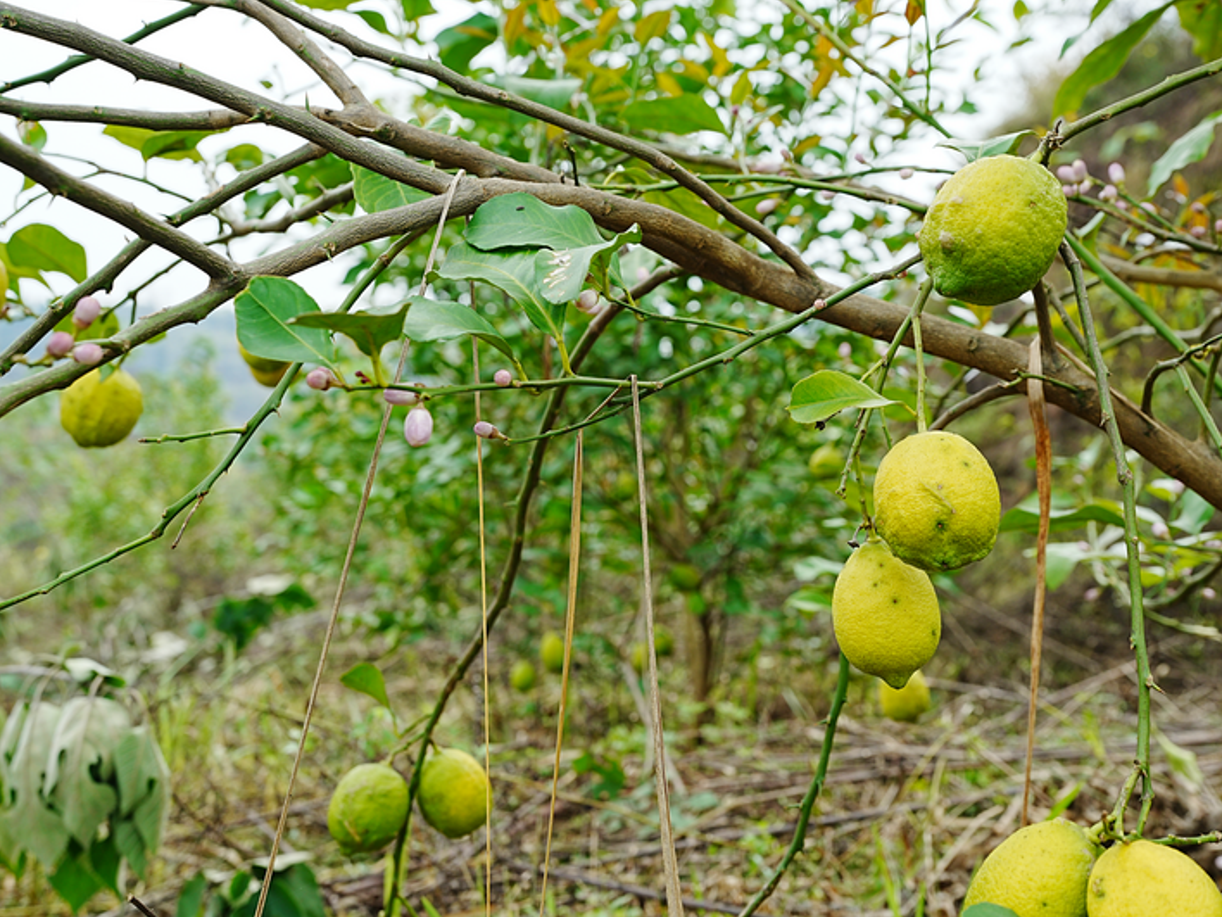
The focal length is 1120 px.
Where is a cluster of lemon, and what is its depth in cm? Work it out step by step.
Location: (389, 802)
Opposite edges: (327, 819), (491, 784)
Size in pixels = sqrt((491 - 327)^2 + (819 - 784)^2) = 168 px
Physical size ≈ 13.8 cm
Depth = focal length * physical size / size in pixels = 1120 * 13.8 / 168 = 92.0 cm
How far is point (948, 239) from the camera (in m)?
0.540
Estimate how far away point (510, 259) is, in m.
0.548
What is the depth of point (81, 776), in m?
1.242
